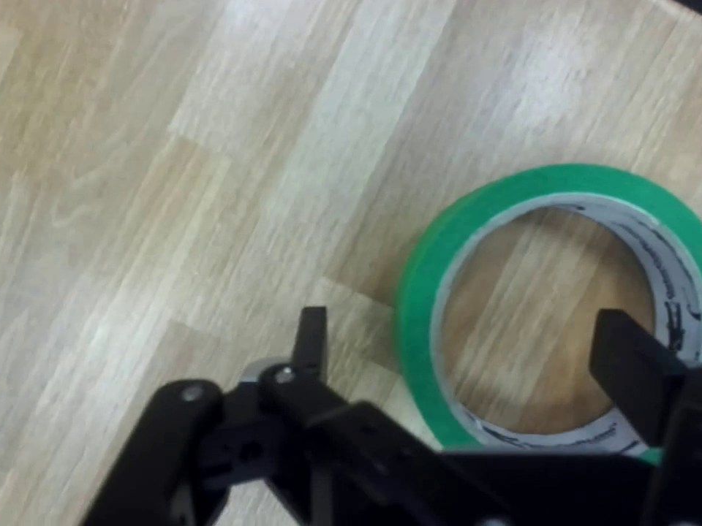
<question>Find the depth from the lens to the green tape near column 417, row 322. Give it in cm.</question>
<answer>Around 15.7 centimetres</answer>
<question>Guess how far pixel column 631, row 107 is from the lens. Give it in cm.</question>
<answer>Around 17.8 centimetres</answer>
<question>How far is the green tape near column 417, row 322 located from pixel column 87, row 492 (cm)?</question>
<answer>Around 12.8 centimetres</answer>
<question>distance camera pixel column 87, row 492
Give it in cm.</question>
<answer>Around 18.4 centimetres</answer>
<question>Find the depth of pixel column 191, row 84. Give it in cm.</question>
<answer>Around 17.6 centimetres</answer>
